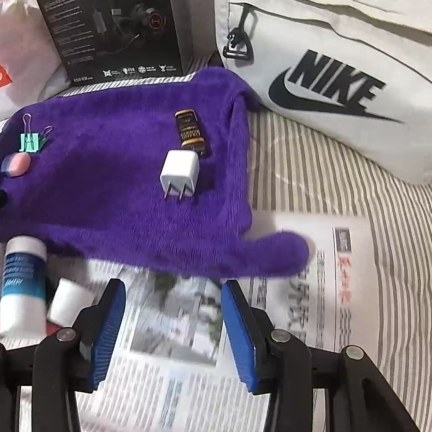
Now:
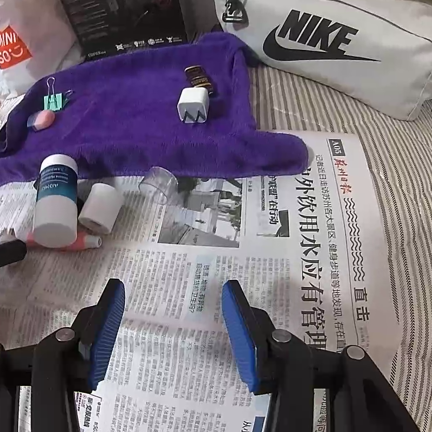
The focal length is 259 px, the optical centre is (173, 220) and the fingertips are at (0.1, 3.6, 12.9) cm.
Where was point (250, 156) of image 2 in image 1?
[239, 266]
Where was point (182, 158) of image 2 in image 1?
[160, 259]
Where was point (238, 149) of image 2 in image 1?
[226, 260]
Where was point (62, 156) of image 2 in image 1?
[29, 239]
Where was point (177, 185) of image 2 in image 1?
[154, 282]
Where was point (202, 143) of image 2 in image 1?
[183, 250]
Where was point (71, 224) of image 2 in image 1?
[37, 325]
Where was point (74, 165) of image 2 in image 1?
[41, 250]
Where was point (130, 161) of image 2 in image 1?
[102, 250]
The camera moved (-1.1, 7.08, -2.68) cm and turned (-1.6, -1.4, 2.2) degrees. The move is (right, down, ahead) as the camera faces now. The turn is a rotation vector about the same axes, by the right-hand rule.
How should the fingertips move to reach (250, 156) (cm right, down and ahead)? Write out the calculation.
Same point in image 1: (239, 266)
Lens distortion: small
Corrected for the turn = (239, 266) rotated by (1.6, 1.4, -2.2) degrees = (247, 256)
Disparity in y = 256 - 156 = 100 px
Pixels from centre = 256 - 220 = 36 px
Depth = (focal length * move down - pixels from centre * move ahead) / disparity = (259 * 7.08 - 36 * (-2.68)) / 100 = (1833.72 - (-96.48)) / 100 = 1930.2 / 100 = 19.3 cm
Right of the camera ~ 6.0 cm
Down from the camera ~ -5.0 cm
Offset = (right, down, depth) - fingertips = (6.0, -5.0, 19.3) - (0.1, 3.6, 12.9) = (5.9, -8.6, 6.4) cm
Between the fingers? no
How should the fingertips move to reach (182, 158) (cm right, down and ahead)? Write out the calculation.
Same point in image 1: (160, 259)
Lens distortion: small
Corrected for the turn = (160, 259) rotated by (1.6, 1.4, -2.2) degrees = (168, 252)
Disparity in y = 252 - 158 = 94 px
Pixels from centre = 252 - 220 = 32 px
Depth = (focal length * move down - pixels from centre * move ahead) / disparity = (259 * 7.08 - 32 * (-2.68)) / 94 = (1833.72 - (-85.76)) / 94 = 1919.48 / 94 = 20.4 cm
Right of the camera = (x - centre x) * depth / focal length = (182 - 173) * 20.4 / 259 = 0.7 cm
Down from the camera = (y - centre y) * depth / focal length = (158 - 220) * 20.4 / 259 = -4.9 cm
Offset = (right, down, depth) - fingertips = (0.7, -4.9, 20.4) - (0.1, 3.6, 12.9) = (0.6, -8.5, 7.5) cm
Between the fingers? no
